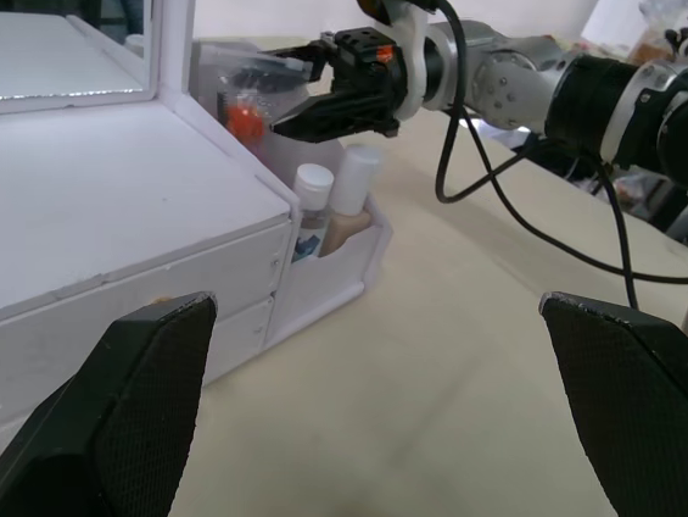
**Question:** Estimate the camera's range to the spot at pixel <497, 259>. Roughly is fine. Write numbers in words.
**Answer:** nineteen inches

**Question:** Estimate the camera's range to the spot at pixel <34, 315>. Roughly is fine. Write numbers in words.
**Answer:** six inches

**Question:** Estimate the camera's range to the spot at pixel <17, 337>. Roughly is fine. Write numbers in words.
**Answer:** six inches

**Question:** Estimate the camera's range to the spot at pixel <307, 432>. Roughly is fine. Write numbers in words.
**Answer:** eleven inches

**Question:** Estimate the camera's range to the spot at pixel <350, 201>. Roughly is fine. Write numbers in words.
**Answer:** thirteen inches

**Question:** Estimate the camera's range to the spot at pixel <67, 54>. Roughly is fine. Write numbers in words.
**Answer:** eleven inches

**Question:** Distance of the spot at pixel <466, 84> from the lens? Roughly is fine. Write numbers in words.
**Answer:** fourteen inches

